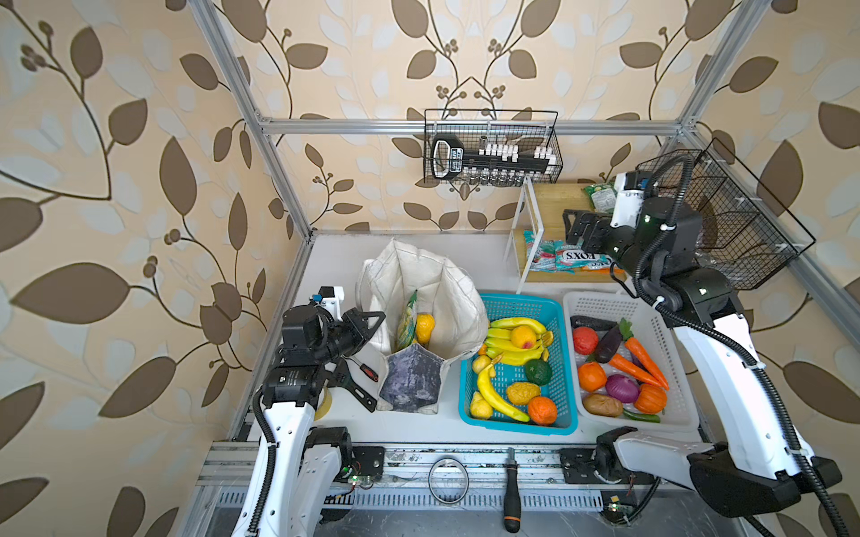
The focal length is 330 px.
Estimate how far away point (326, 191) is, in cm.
112.7
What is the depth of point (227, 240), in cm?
84.1
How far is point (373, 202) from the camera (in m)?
1.156
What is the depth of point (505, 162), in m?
0.833
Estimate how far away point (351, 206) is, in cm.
118.0
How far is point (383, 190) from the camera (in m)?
1.121
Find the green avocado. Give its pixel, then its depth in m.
(538, 371), 0.831 m
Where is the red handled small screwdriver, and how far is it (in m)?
(364, 368), 0.892 m
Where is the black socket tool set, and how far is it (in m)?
(493, 165), 0.848 m
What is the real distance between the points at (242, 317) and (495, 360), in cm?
67.8
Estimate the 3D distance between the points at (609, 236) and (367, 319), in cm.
49.8
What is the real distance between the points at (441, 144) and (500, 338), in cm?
53.4
